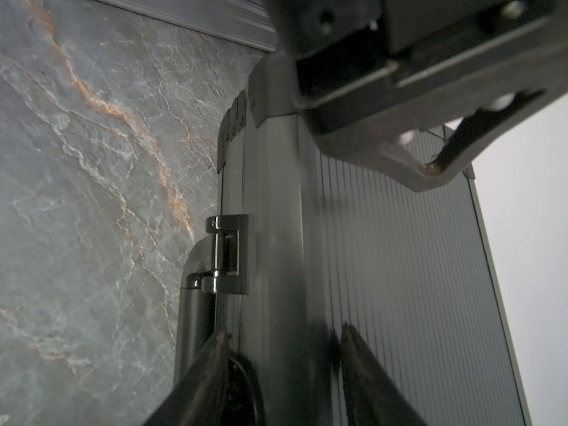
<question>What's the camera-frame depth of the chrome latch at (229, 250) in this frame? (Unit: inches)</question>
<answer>4.6in</answer>
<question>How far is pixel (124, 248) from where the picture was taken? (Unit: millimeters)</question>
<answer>145mm</answer>
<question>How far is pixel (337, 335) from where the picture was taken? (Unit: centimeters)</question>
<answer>9.3cm</answer>
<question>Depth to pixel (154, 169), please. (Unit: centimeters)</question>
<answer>16.2cm</answer>
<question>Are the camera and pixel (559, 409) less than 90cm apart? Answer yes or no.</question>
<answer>yes</answer>
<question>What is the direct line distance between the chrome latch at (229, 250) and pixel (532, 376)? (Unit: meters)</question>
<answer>0.536m</answer>
